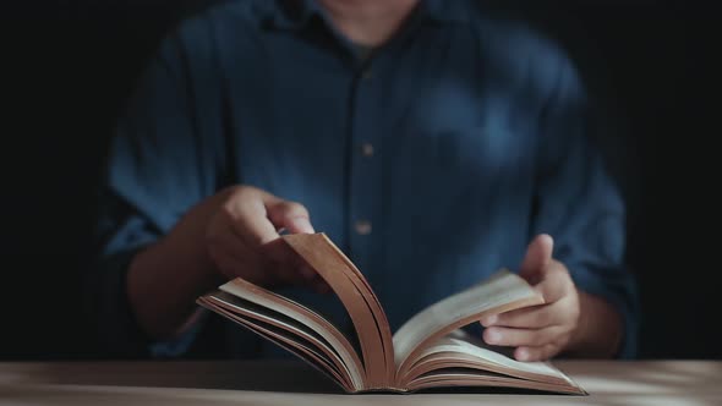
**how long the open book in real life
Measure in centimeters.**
About 29.0 centimeters

